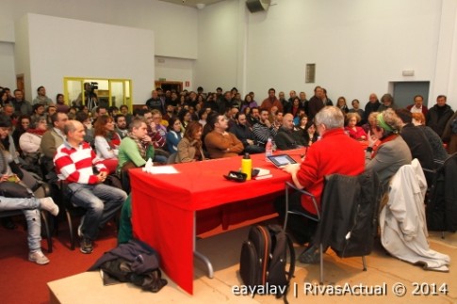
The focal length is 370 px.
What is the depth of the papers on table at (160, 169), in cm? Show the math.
Endpoints: (146, 162), (177, 173)
Real span ≈ 24.6 cm
Apparent span = √((177 − 146)² + (173 − 162)²) = 33 px
Depth = focal length × real span ÷ apparent span = 370 × 24.6 ÷ 33 = 275.8 cm
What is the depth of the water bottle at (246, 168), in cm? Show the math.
Endpoints: (246, 153), (246, 180)
Real span ≈ 19.2 cm
Apparent span = 180 − 153 = 27 px
Depth = focal length × real span ÷ apparent span = 370 × 19.2 ÷ 27 = 263.1 cm
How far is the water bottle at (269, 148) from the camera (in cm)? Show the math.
Endpoints: (269, 138), (267, 158)
Real span ≈ 19.7 cm
Apparent span = √((269 − 267)² + (158 − 138)²) = 20 px
Depth = focal length × real span ÷ apparent span = 370 × 19.7 ÷ 20 = 364.4 cm
